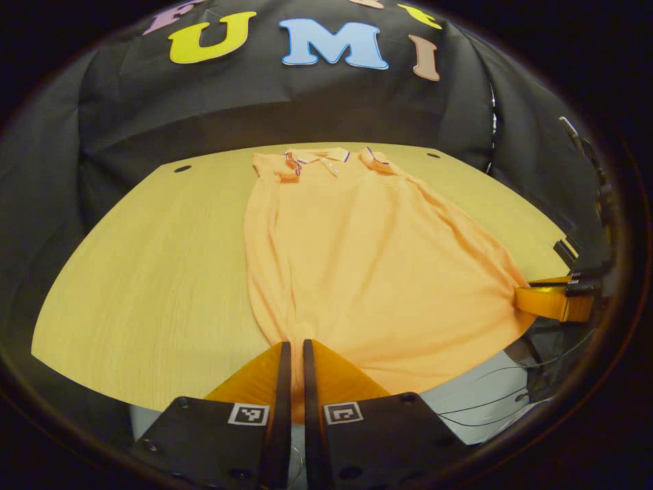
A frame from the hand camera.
- the orange polo shirt at <364, 258> camera depth (mm): 235
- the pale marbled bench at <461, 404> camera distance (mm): not in this picture
- pale wooden bench (x, y): <153, 272>
- viewer distance to the spot at <269, 150> (mm): 640
- nearer to lens (the spot at <268, 331> / the spot at <201, 258>): spot at <268, 331>
